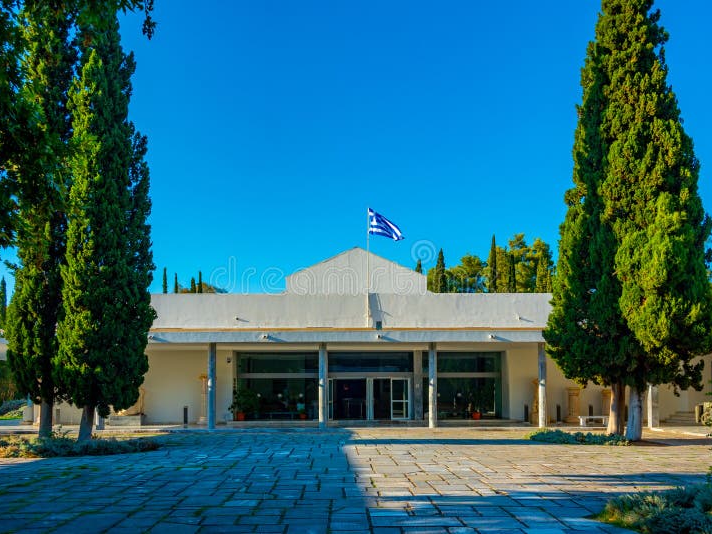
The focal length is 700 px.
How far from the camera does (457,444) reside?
1778 cm

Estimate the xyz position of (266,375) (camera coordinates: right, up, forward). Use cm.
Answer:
(-339, -411, 2671)

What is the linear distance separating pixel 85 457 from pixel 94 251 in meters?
4.51

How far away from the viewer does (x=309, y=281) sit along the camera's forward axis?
3439cm

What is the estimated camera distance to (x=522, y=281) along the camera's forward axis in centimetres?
4377

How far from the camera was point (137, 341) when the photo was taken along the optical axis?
16.8 meters

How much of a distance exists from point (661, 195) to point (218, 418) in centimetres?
1793

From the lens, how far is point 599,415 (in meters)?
27.1

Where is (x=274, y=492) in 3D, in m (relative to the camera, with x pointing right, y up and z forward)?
(-1.14, -3.16, 9.88)

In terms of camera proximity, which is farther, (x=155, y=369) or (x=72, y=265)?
(x=155, y=369)

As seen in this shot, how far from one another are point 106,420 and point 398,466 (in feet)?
52.3

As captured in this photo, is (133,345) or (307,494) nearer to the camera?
(307,494)

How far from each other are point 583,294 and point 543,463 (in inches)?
240

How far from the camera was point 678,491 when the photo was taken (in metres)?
8.49

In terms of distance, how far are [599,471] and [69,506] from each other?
8.38 meters

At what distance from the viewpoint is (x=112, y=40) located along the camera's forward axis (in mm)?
16902

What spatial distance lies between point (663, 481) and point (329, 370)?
1676 cm

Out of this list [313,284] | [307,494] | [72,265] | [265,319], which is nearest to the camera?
[307,494]

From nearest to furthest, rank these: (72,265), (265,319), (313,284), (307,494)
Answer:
(307,494), (72,265), (265,319), (313,284)

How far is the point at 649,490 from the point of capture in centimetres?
989

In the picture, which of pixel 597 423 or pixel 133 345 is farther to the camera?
pixel 597 423

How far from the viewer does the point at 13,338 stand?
16.1 m

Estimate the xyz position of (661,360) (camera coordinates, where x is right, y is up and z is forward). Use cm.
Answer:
(726, -222, 1667)
